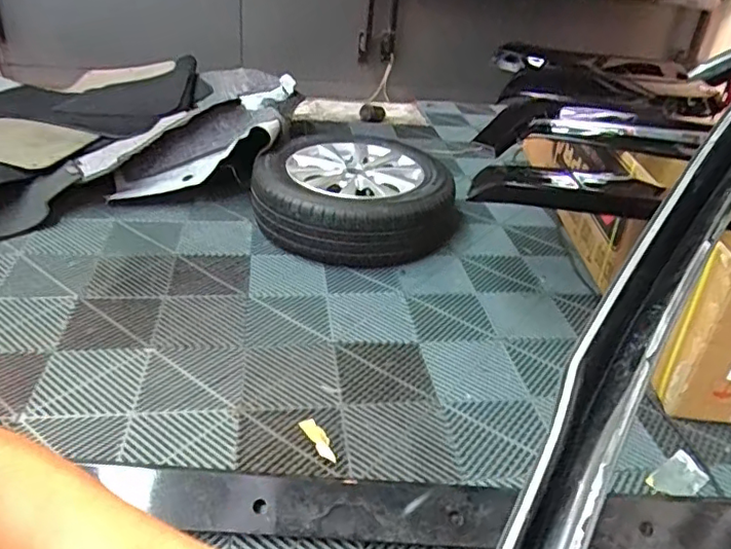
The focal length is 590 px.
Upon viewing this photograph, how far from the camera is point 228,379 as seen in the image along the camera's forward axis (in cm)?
120.3

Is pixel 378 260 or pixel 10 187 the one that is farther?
pixel 10 187

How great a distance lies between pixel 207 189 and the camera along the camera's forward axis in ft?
6.375

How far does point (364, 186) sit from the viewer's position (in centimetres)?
169.4

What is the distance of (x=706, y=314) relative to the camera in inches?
41.41

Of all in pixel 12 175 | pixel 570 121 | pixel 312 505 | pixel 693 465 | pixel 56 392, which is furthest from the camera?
pixel 12 175

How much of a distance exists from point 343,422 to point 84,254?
94.2cm

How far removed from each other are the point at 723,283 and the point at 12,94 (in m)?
2.600

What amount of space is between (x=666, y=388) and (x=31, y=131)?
1.906 metres

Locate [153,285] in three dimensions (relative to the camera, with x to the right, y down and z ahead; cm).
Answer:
(-52.4, 2.7, 145.5)

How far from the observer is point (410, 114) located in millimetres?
2823

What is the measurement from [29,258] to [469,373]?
3.750 feet

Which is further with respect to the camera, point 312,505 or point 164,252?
point 164,252

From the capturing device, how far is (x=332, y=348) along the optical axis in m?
1.297

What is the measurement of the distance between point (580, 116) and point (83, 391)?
4.533ft

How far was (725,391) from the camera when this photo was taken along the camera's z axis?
1.130 m

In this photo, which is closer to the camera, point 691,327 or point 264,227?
point 691,327

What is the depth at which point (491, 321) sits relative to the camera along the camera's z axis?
141.4cm

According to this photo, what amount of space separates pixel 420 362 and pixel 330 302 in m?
0.298

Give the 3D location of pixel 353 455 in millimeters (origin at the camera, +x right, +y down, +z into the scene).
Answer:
(-21, 324, 1052)

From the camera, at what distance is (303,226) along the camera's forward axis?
1.531 metres

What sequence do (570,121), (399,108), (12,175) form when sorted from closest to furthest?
(570,121), (12,175), (399,108)

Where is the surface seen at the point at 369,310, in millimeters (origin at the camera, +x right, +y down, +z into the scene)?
(9, 89, 1440)
